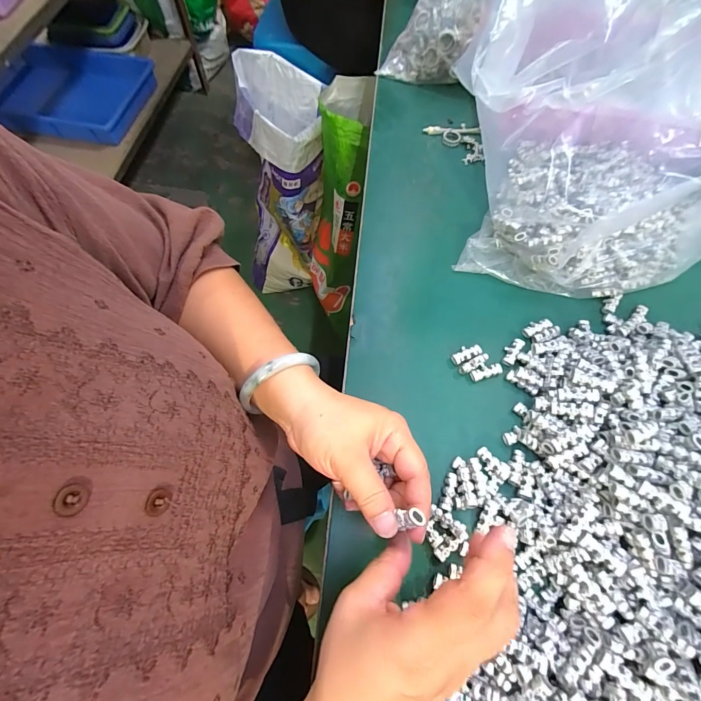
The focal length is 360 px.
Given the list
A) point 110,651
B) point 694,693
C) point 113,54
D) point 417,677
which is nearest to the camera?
point 110,651

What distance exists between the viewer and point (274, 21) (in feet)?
3.003

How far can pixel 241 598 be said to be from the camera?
0.217 m

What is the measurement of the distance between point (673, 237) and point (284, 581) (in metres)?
0.553

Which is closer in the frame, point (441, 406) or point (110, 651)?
point (110, 651)

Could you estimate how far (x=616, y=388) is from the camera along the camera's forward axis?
29.9 centimetres

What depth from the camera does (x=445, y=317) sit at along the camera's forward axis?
370mm

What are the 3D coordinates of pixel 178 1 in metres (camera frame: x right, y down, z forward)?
(-0.594, -1.206, 1.235)

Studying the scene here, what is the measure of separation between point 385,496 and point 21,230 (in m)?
0.238

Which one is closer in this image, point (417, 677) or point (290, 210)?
point (417, 677)

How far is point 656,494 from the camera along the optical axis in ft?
0.832

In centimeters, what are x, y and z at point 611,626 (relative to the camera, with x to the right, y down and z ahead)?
(17.9, 18.9, 24.5)

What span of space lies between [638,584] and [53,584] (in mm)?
338

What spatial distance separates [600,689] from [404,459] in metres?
0.201

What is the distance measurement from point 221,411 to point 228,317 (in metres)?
0.090

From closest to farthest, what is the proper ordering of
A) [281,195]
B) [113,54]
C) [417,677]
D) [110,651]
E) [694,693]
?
[110,651]
[417,677]
[694,693]
[281,195]
[113,54]

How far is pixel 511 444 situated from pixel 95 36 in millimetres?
1754

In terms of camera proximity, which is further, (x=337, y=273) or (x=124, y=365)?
(x=337, y=273)

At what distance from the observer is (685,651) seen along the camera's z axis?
0.222 meters

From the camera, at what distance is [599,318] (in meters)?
0.376

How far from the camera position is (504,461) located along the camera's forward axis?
31.0cm

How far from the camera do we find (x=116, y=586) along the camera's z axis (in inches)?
6.24

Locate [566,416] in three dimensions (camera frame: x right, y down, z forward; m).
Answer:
(0.182, 0.056, 0.302)
